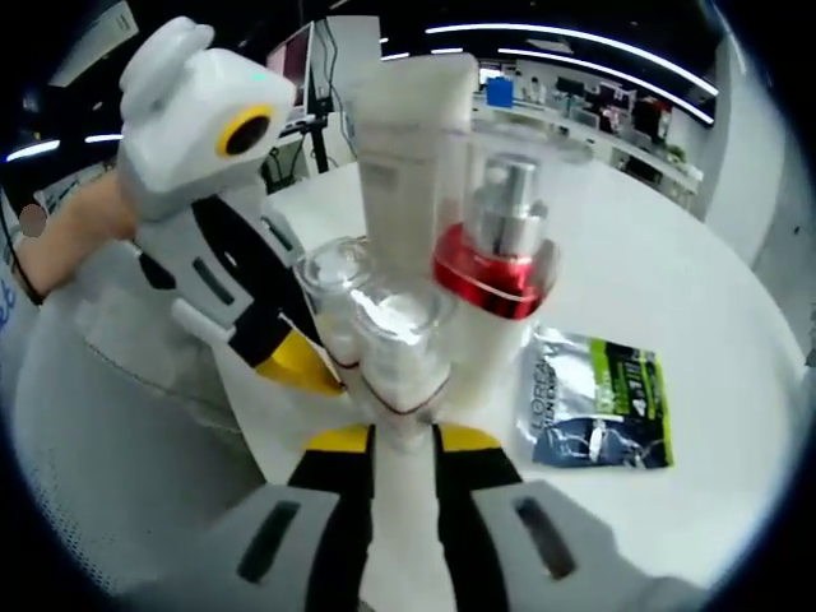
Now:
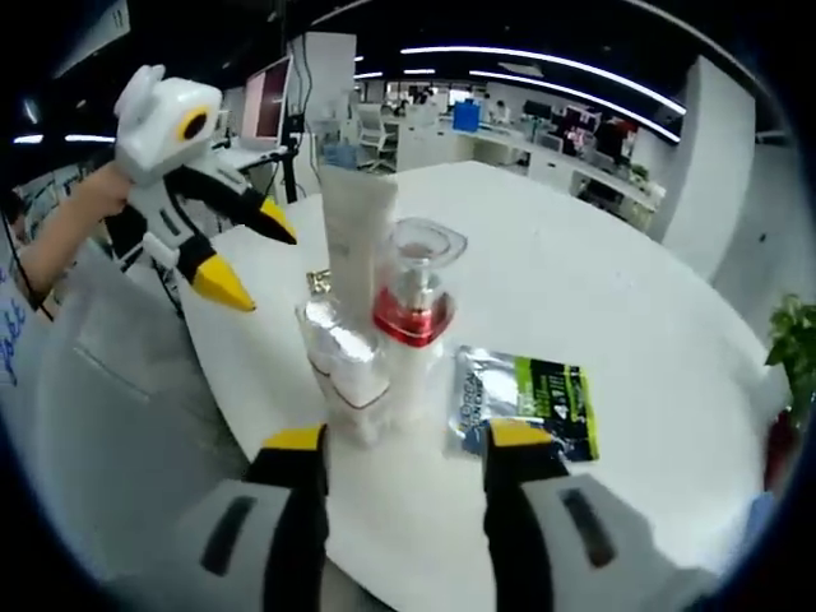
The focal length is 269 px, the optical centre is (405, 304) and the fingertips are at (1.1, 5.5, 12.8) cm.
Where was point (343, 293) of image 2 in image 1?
[384, 243]
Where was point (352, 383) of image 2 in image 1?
[395, 373]
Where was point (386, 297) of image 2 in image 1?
[460, 238]
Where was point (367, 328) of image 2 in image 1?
[424, 288]
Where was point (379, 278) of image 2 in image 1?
[446, 214]
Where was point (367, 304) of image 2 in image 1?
[427, 250]
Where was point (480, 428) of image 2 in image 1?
[554, 430]
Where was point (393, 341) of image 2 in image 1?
[466, 307]
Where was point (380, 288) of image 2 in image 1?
[449, 226]
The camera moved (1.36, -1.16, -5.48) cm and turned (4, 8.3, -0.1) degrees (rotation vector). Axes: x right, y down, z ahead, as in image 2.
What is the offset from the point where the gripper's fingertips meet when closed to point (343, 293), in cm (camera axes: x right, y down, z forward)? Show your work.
Match in image 1: (384, 243)
Lens distortion: small
With the camera's turn undone = (384, 243) rotated by (-4, -8.3, 0.1) degrees = (345, 261)
Parallax in y = 261 − 293 = -32 px
Pixels from centre = 261 − 304 = -43 px
Depth = (focal length × move down − pixels from centre × move ahead) ÷ parallax = (269 × (-1.16) − (-43) × (-5.48)) ÷ (-32) = (-312.04 − 235.64) ÷ (-32) = -547.68 ÷ (-32) = 17.1 cm
Right of the camera = (x − centre x) × depth ÷ focal length = (343 − 405) × 17.1 ÷ 269 = -3.9 cm
Down from the camera = (y − centre y) × depth ÷ focal length = (293 − 304) × 17.1 ÷ 269 = -0.7 cm
Offset = (right, down, depth) − fingertips = (-3.9, -0.7, 17.1) − (1.1, 5.5, 12.8) = (-5.0, -6.2, 4.3) cm
Is that point where the fingertips would close? no
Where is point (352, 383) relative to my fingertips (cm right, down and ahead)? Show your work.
Match in image 1: (395, 373)
Lens distortion: too large to triangulate
Depth by eye ≈ 13.6 cm
Right of the camera ≈ -2.8 cm
Down from the camera ≈ 4.2 cm
Offset = (right, down, depth) − fingertips = (-2.8, 4.2, 13.6) − (1.1, 5.5, 12.8) = (-3.9, -1.3, 0.8) cm
Is that point where the fingertips would close? maybe
